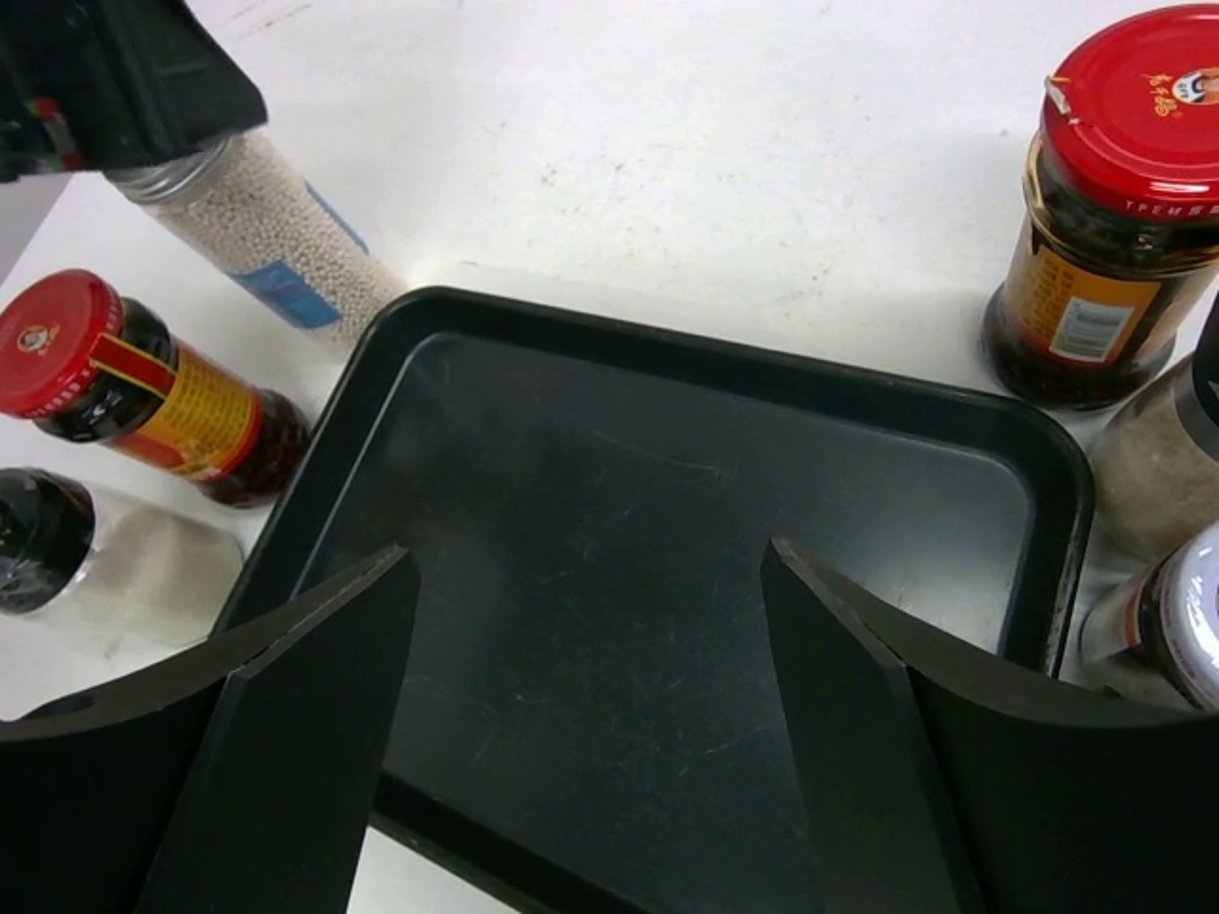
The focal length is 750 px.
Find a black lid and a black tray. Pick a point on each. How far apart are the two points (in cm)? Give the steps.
Black lid: pixel (44, 509), depth ≈ 29.9 cm
Black tray: pixel (585, 476), depth ≈ 35.3 cm
Difference in the image plane ≈ 21.7 cm
Depth difference = 35.3 − 29.9 = 5.4 cm
Straight-line distance = √(difference in the image plane² + depth difference²) = √(21.7² + 5.4²) = 22.4 cm
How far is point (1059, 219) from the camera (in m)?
0.21
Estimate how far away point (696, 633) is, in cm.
31.3
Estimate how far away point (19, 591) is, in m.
0.30
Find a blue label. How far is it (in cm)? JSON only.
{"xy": [277, 284], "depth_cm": 35.4}
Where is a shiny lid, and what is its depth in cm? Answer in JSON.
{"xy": [1132, 99], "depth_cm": 19.4}
